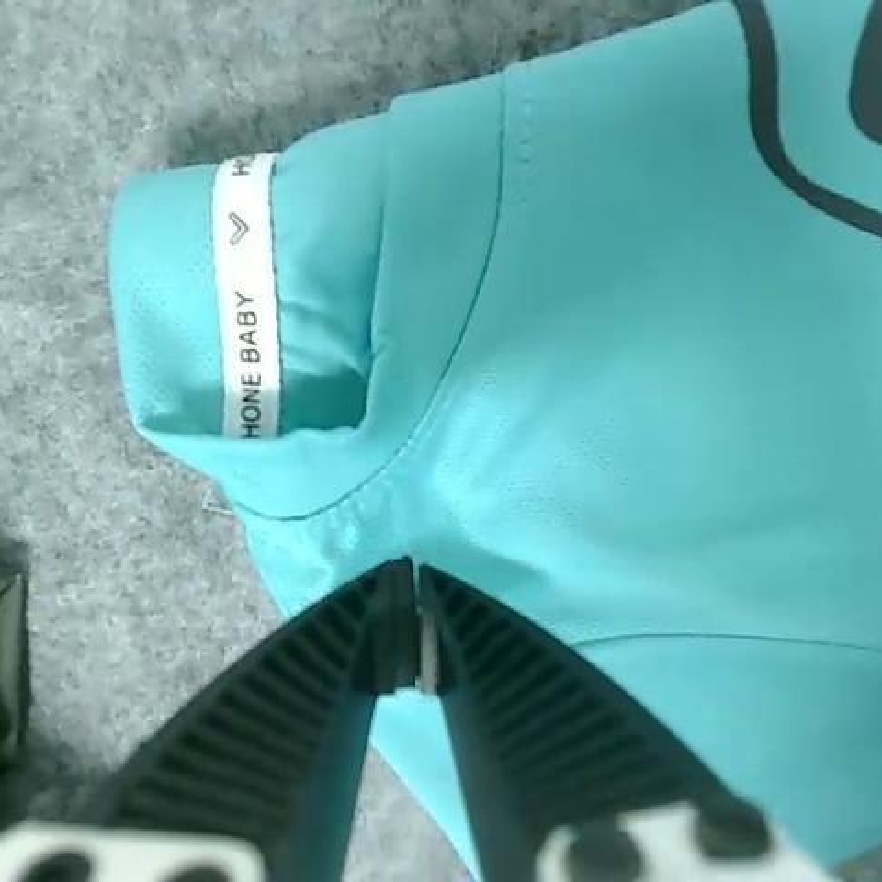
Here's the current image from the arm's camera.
**If the teal cloth near 706,405 gets towed away from the middle of the image, which side goes last, right or left?**
left

**If one arm comes in from the left edge of the photo and another from the right, which arm is nearer to the teal cloth near 706,405, right or left?**
right

**Which half of the frame is the better place to drop a tool that must not touch the white label strip near 247,294, right or left?**
right

